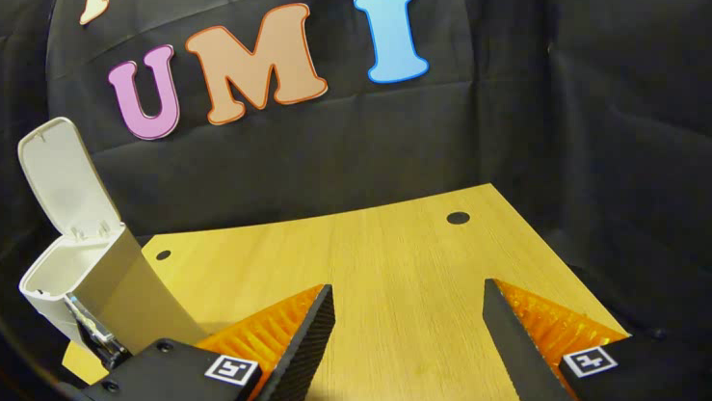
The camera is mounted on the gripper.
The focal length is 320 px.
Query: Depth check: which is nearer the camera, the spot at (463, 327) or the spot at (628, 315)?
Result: the spot at (463, 327)
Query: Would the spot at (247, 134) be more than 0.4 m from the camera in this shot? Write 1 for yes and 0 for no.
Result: 1
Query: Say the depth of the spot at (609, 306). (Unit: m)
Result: 0.742 m
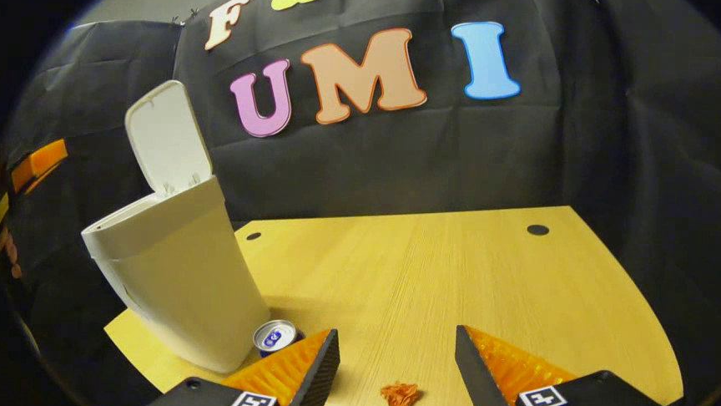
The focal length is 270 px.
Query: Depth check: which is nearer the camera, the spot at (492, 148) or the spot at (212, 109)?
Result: the spot at (492, 148)
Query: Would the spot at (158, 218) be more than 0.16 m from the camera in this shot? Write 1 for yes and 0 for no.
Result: 1
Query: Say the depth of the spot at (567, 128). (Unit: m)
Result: 0.596 m
